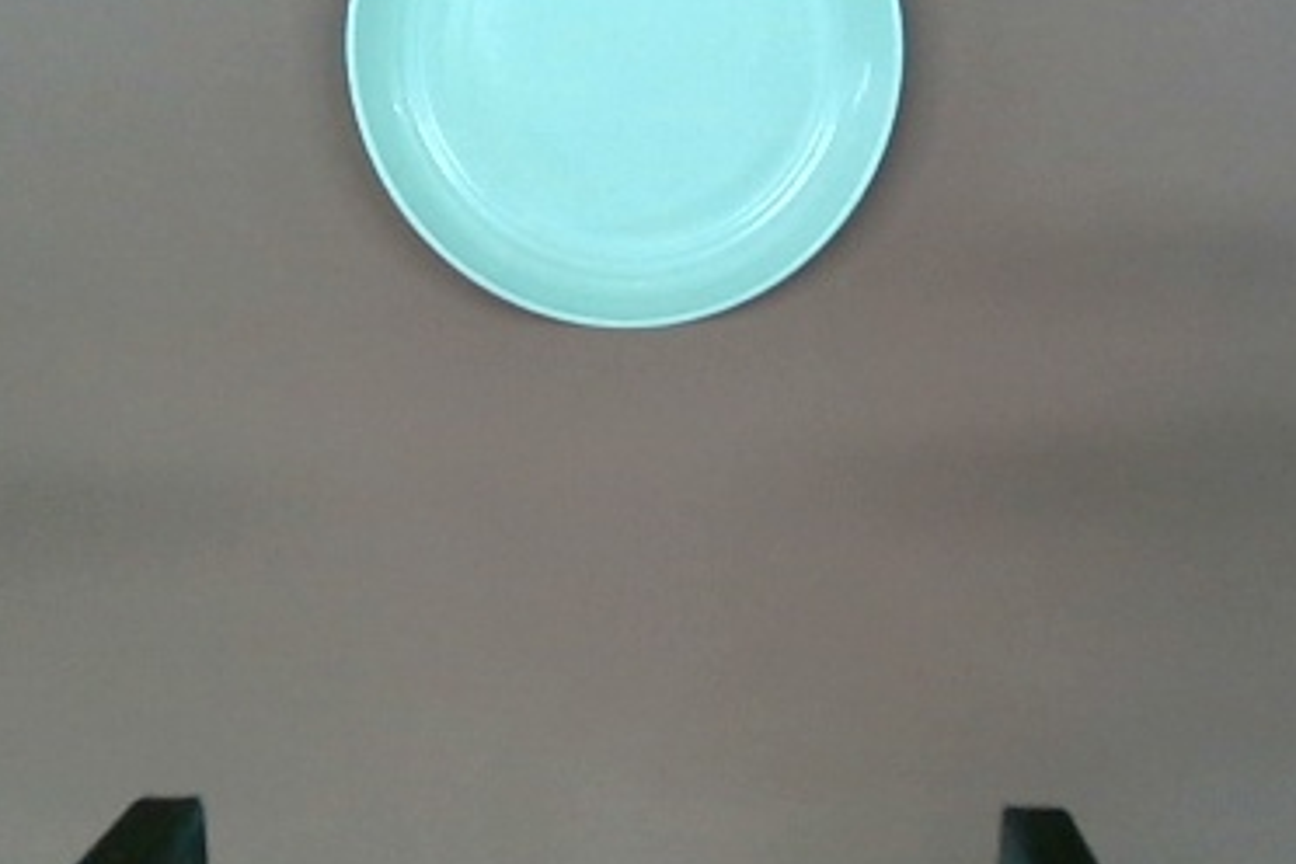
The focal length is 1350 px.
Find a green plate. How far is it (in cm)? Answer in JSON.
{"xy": [625, 47], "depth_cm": 50.1}
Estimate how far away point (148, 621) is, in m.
0.568
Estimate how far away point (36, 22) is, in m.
0.499
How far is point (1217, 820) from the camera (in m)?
0.601
